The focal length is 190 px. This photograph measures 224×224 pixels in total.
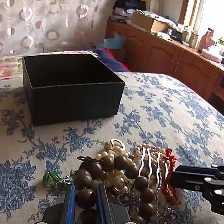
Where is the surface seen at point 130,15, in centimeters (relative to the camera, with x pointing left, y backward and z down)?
(-23.8, -198.2, -110.0)

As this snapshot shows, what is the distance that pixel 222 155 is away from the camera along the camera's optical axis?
0.280m

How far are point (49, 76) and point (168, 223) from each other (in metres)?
0.295

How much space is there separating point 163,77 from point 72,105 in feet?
1.079

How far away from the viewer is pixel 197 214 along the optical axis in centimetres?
17.7

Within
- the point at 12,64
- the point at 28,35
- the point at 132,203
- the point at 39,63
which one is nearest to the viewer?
the point at 132,203

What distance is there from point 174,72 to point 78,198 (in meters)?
1.581

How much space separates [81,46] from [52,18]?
0.493 m

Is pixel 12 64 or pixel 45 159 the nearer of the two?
pixel 45 159

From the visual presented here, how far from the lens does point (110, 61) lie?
1.396 meters

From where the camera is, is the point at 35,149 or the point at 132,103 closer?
the point at 35,149

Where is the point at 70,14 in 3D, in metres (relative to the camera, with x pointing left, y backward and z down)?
(0.421, -1.921, -1.104)

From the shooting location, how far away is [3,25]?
1.619 m

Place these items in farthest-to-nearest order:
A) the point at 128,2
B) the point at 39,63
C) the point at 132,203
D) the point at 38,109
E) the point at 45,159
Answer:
the point at 128,2, the point at 39,63, the point at 38,109, the point at 45,159, the point at 132,203

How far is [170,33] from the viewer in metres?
1.748

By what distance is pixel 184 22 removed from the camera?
1804mm

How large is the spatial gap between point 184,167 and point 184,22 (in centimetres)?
202.8

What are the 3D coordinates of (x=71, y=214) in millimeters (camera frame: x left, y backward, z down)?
(19, -82, 49)

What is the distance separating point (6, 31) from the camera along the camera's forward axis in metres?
1.677

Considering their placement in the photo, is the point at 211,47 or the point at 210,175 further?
the point at 211,47

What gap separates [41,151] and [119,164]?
3.67 inches

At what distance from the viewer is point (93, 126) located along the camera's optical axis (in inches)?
10.45

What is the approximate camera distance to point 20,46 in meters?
1.848
